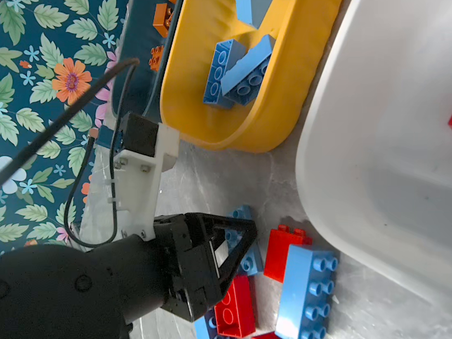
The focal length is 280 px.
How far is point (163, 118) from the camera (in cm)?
31.0
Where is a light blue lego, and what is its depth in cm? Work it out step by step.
Position in the image: (309, 285)
Endpoints: (281, 293), (328, 301)
Size in the image = √((328 − 281)² + (301 − 293)²) = 48 px
Actual size ≈ 3.5 cm
Depth = focal length × actual size / size in the image = 280 × 3.5 / 48 = 20.4 cm
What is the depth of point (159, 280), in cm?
19.9
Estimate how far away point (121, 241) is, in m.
0.197
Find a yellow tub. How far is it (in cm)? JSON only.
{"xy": [251, 128], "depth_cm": 21.1}
